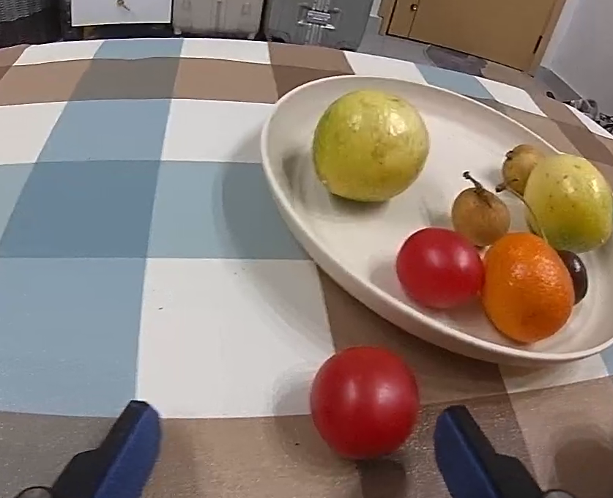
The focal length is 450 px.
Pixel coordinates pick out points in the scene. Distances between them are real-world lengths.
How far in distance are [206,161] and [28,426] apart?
0.471 feet

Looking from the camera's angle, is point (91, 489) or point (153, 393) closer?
point (91, 489)

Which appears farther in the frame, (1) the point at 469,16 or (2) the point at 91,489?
(1) the point at 469,16

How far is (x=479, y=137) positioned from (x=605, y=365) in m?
0.16

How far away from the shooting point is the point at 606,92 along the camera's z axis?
66.24 inches

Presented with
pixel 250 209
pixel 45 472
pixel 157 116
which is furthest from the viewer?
pixel 157 116

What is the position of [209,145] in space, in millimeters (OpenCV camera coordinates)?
(-49, -53, 221)

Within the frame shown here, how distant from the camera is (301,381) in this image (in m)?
0.14

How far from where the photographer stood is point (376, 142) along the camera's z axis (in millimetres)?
171

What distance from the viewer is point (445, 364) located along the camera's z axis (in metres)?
0.15

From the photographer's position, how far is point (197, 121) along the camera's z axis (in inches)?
9.25

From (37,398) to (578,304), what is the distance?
0.23m

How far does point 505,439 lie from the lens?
136 mm

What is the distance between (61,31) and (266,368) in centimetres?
169.6

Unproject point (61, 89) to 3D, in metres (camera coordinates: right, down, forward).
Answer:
(-0.153, -0.104, 0.243)

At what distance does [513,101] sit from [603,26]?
6.579 feet

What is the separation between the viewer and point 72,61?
0.27 meters

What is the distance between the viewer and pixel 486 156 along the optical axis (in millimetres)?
262

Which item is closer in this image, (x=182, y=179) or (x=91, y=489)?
(x=91, y=489)

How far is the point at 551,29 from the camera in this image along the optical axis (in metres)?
1.91

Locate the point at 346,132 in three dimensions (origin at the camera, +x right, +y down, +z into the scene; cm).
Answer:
(1.6, -4.6, 17.3)

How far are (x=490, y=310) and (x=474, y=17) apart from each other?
220.3 cm

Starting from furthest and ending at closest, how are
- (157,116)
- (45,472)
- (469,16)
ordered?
(469,16) > (157,116) > (45,472)
